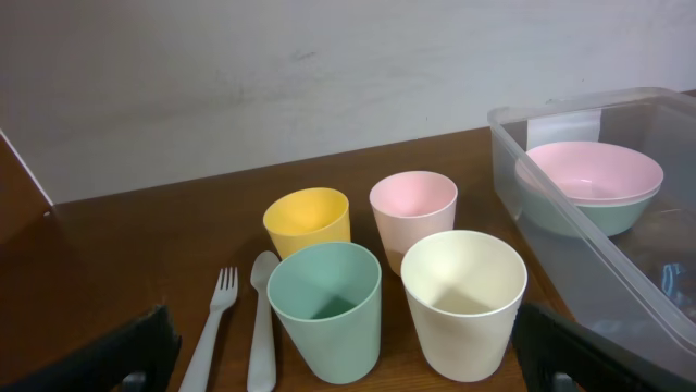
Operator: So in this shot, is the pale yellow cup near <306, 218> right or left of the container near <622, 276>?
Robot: left
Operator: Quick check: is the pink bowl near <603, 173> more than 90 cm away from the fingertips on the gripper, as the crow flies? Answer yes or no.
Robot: No.
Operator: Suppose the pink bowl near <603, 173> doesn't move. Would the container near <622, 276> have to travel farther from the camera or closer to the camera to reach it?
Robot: farther
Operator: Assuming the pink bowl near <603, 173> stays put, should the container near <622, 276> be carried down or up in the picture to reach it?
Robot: up
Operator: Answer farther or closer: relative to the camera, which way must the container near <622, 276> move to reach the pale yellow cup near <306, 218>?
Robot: farther
